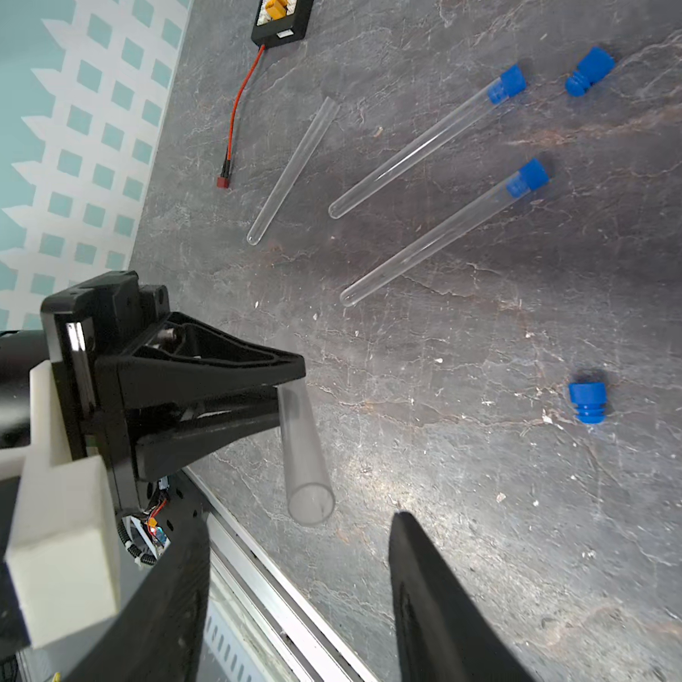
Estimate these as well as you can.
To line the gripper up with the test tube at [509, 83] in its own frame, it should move 0.142 m to the right and 0.112 m up.
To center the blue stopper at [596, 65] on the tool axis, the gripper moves 0.176 m to the right and 0.118 m up.
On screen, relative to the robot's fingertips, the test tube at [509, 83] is higher.
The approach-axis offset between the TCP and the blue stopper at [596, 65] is 0.205 m.
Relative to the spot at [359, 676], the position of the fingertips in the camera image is higher.
